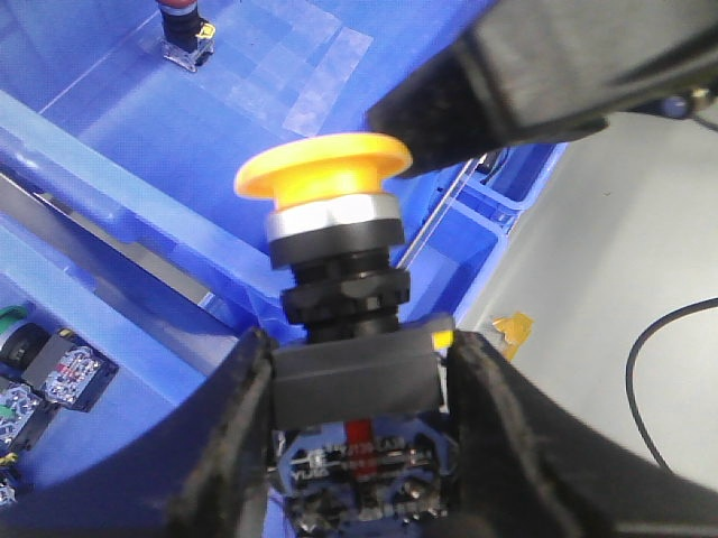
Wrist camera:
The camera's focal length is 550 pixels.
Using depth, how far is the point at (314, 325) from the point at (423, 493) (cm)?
4.0 centimetres.
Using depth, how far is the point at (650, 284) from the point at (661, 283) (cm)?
2.5 centimetres.
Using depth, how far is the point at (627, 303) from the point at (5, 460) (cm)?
118.8 centimetres.
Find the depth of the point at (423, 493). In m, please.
0.111 metres.
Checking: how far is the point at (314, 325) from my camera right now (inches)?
4.6 inches.
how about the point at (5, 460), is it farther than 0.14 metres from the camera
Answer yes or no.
Yes.
